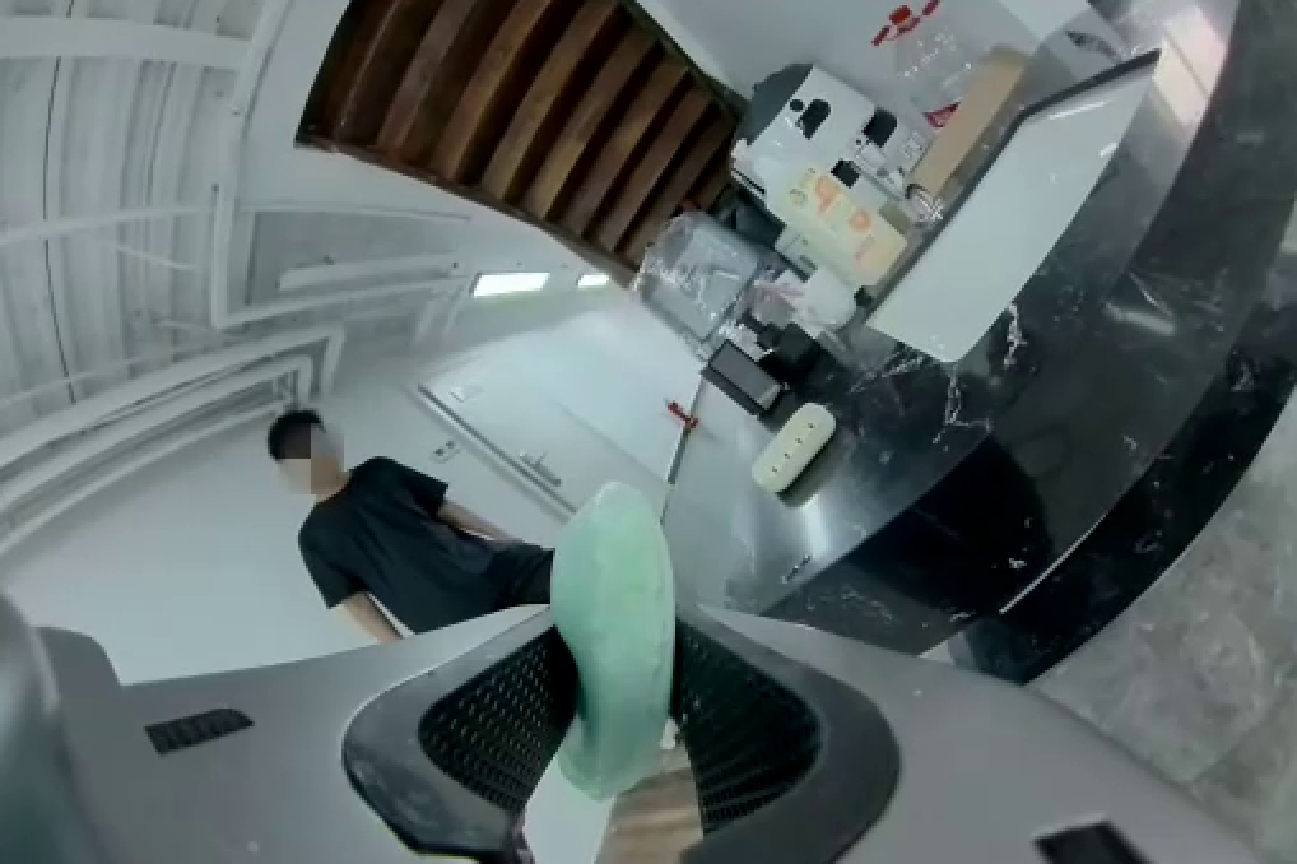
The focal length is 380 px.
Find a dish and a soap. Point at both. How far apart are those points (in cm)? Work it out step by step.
Dish: pixel (803, 442), depth ~ 36.6 cm
Soap: pixel (617, 628), depth ~ 8.5 cm
Difference in the image plane ~ 18.4 cm
Depth difference = 36.6 - 8.5 = 28.1 cm
Straight-line distance = sqrt(difference in the image plane**2 + depth difference**2) = sqrt(18.4**2 + 28.1**2) = 33.6 cm
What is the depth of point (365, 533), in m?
0.992
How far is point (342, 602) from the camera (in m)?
0.903
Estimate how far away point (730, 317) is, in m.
1.521
